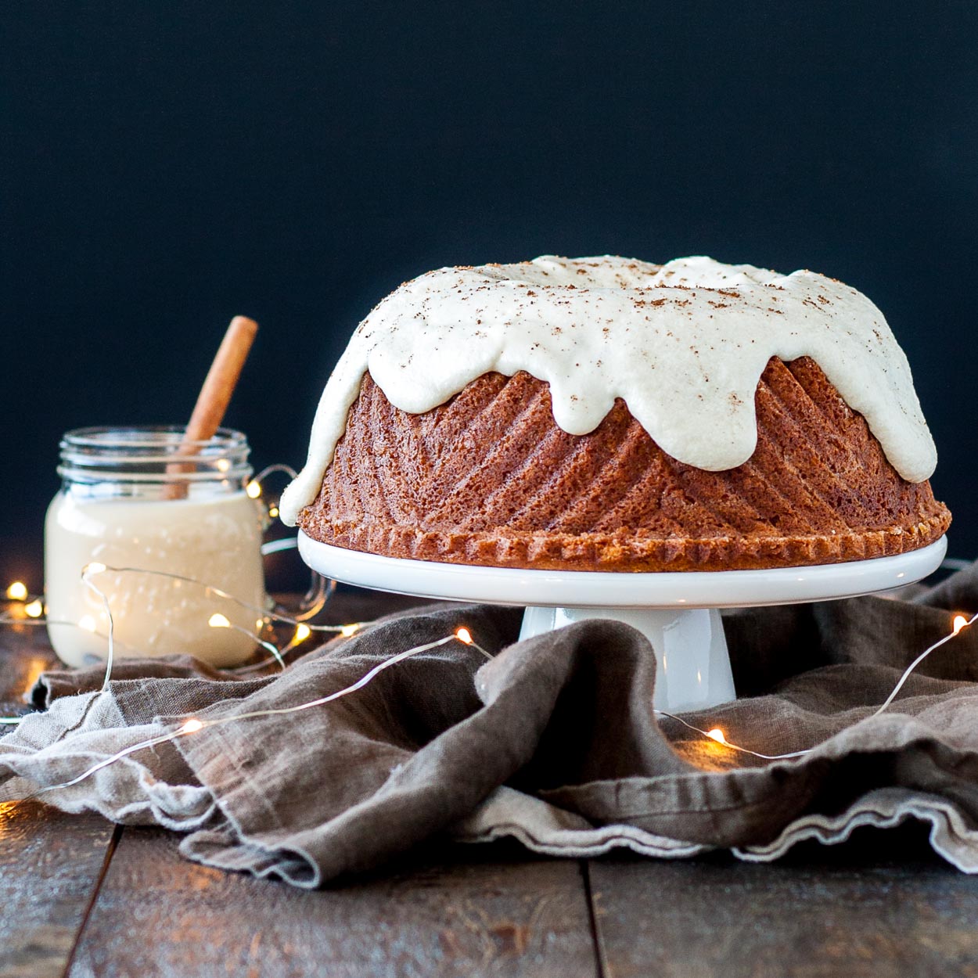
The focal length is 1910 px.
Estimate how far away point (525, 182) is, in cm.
111.9
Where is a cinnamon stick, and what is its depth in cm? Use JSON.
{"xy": [214, 398], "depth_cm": 92.9}
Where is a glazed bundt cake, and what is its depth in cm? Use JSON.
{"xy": [623, 423], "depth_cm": 70.5}
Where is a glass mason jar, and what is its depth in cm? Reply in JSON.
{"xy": [160, 536], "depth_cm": 90.7}
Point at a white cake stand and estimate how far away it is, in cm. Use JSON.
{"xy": [632, 599], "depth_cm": 69.2}
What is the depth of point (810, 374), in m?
0.722
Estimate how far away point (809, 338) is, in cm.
71.9
